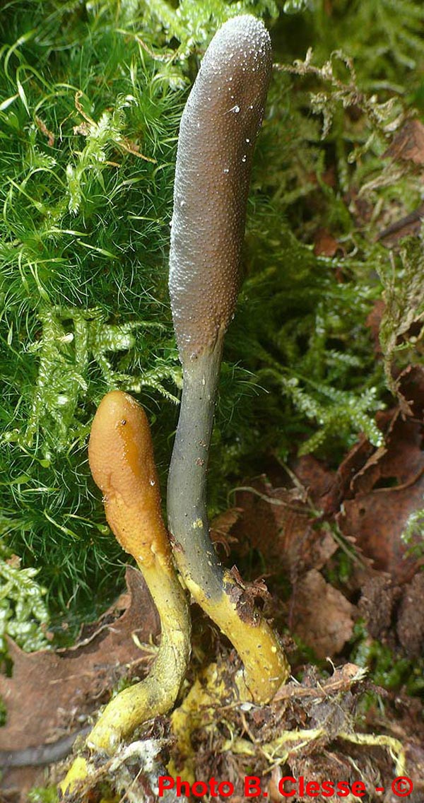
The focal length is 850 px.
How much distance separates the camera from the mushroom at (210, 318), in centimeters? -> 8.9 cm, roughly.
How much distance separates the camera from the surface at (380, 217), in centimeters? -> 12.0 cm, roughly.
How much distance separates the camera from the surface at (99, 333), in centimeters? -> 9.7 cm, roughly.
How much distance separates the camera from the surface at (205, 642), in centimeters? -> 9.8 cm, roughly.
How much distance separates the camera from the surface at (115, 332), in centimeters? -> 9.6 cm, roughly.
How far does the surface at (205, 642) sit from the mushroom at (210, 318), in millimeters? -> Straight line: 38 mm.
